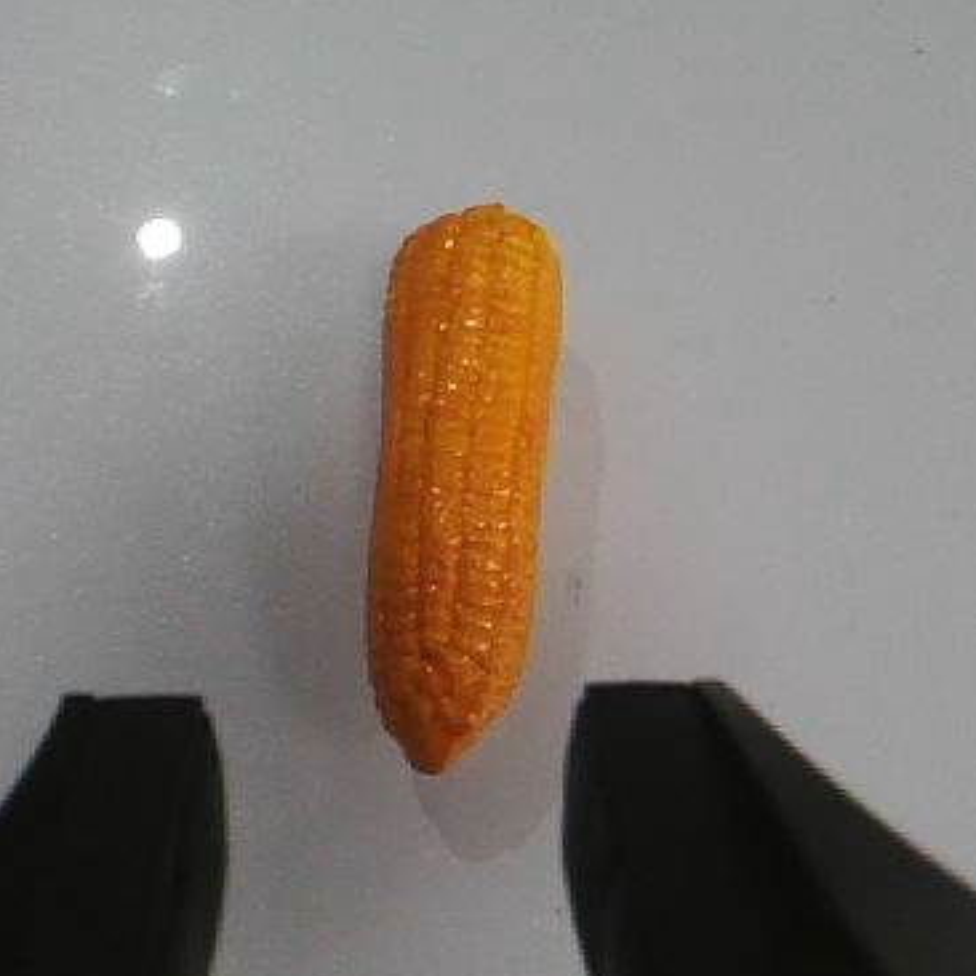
| object length the corn | 0.135 m |
| the corn_width | 0.037 m |
| the corn z distance from camera | 0.312 m |
